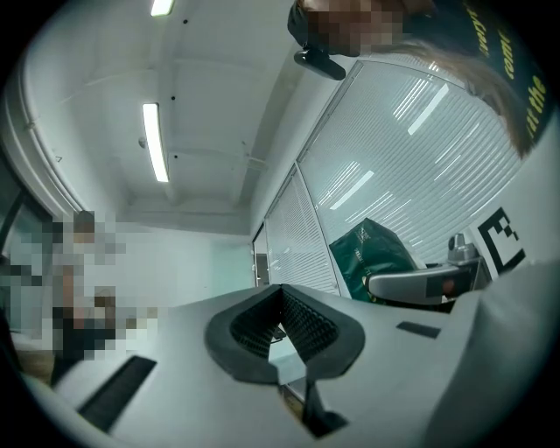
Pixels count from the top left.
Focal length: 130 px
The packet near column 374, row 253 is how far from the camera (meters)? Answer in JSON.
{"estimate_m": 0.157}

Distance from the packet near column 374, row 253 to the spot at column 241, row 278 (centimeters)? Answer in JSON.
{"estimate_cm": 261.5}

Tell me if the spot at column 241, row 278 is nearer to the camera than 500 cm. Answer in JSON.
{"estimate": true}

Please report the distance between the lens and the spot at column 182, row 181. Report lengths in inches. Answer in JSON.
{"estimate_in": 90.1}

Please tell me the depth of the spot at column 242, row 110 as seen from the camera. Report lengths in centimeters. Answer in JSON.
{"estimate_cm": 151.9}

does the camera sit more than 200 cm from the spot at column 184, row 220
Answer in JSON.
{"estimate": true}

